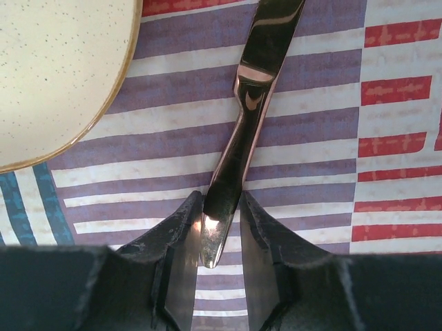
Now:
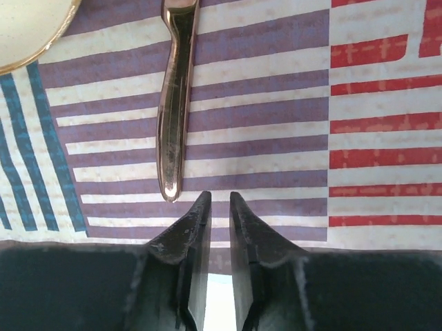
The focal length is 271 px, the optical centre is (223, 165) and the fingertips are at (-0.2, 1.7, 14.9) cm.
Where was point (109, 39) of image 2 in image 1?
[130, 122]
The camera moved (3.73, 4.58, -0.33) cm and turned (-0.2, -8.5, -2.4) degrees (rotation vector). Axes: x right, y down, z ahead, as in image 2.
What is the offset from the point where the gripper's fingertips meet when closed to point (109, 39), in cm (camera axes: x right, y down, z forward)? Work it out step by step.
In image 1: (130, 122)
Lens distortion: small
Corrected for the turn = (130, 122) rotated by (0.2, 8.5, 2.4) degrees = (175, 120)
Disparity in y = 120 − 39 = 81 px
Pixels from centre = 120 − 165 = -45 px
Depth = (focal length × move down − pixels from centre × move ahead) / disparity = (271 × 4.58 − (-45) × (-0.33)) / 81 = (1241.18 − 14.85) / 81 = 1226.33 / 81 = 15.1 cm
Right of the camera ≈ -6.5 cm
Down from the camera ≈ -7.2 cm
From the fingertips = (right, down, depth) − fingertips = (-6.5, -7.2, 15.1) − (-0.2, 1.7, 14.9) = (-6.3, -8.9, 0.2) cm
Would closing now pinch that exact spot? no
